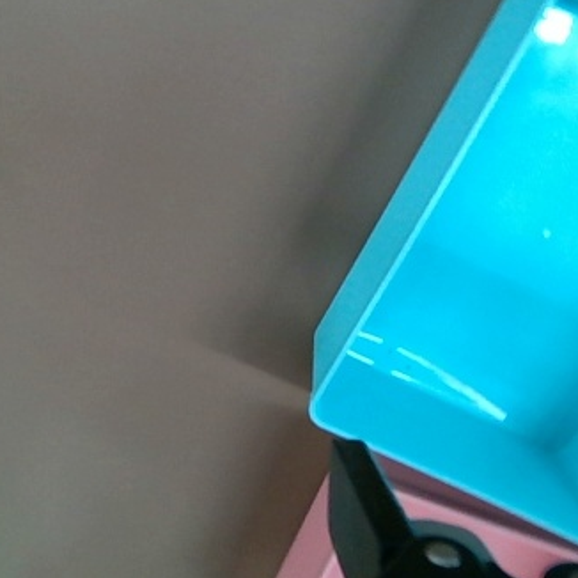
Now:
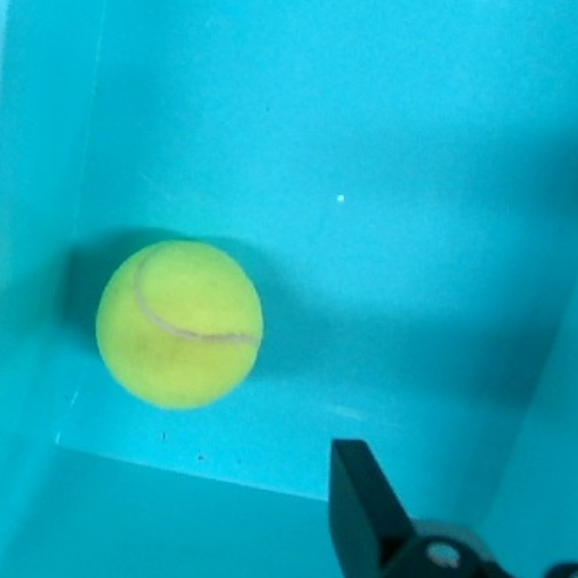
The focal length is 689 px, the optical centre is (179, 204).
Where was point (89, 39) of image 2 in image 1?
[449, 109]
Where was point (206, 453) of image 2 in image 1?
[415, 363]
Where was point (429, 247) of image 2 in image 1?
out of view
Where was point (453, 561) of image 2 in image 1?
on the gripper
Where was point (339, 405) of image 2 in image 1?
[505, 350]
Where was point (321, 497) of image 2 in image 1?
[475, 406]
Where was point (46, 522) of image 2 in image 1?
[342, 376]
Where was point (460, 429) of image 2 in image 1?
[570, 381]
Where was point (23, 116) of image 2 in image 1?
[454, 150]
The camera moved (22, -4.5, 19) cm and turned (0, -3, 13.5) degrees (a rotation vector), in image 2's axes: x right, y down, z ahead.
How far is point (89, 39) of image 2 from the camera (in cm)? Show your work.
In image 1: (449, 109)
Lens distortion: small
With the camera's turn undone = (449, 109) rotated by (0, 3, -13.5) degrees = (461, 41)
Disparity in x = 461 − 89 = 372 px
Pixels from centre = 461 − 179 = 282 px
Depth = (focal length × move right − pixels from centre × move ahead) ÷ disparity = (689 × 22 − 282 × 19) ÷ 372 = (15158 − 5358) ÷ 372 = 9800 ÷ 372 = 26.3 cm
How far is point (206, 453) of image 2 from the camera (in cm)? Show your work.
In image 1: (415, 363)
Lens distortion: small
With the camera's turn undone = (415, 363) rotated by (0, 3, -13.5) degrees = (487, 301)
Disparity in x = 487 − 206 = 281 px
Pixels from centre = 487 − 179 = 308 px
Depth = (focal length × move right − pixels from centre × move ahead) ÷ disparity = (689 × 22 − 308 × 19) ÷ 281 = (15158 − 5852) ÷ 281 = 9306 ÷ 281 = 33.1 cm
